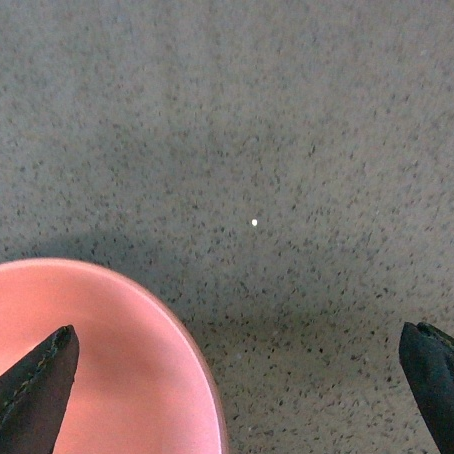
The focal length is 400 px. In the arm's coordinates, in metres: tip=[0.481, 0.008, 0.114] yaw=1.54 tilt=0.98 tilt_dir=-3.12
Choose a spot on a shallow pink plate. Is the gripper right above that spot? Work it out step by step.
Shallow pink plate: at (144, 417)
Going straight down, the gripper lands at: (226, 380)
Error right in the image: about -0.037 m
Error up in the image: about -0.016 m
Image right, in the arm's axes = (cos(yaw), sin(yaw)) = (cos(1.54), sin(1.54)) = (0.031, 1.000)
Image up, in the arm's axes = (-sin(yaw), cos(yaw)) = (-1.000, 0.031)
Move = error right * image right + error up * image up = -0.037 * (0.031, 1.000) + (-0.016) * (-1.000, 0.031) = (0.015, -0.037) m
Target = tip + move = (0.481, 0.008) + (0.015, -0.037) = (0.496, -0.029) m
Length of the move = sqrt(0.015^2 + (-0.037)^2) = 0.040 m
Lined up (within 0.02 m)? 0.040 >= 0.02, so no
